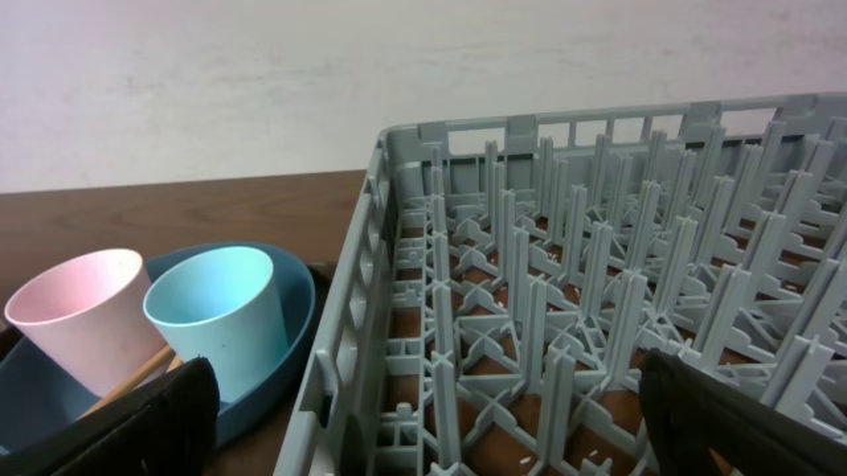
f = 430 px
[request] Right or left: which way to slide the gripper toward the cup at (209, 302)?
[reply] left
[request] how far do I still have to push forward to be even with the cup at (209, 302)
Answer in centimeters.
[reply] about 17.7 cm
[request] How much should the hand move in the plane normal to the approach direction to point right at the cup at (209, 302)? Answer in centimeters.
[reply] left 14.6 cm, down 9.3 cm
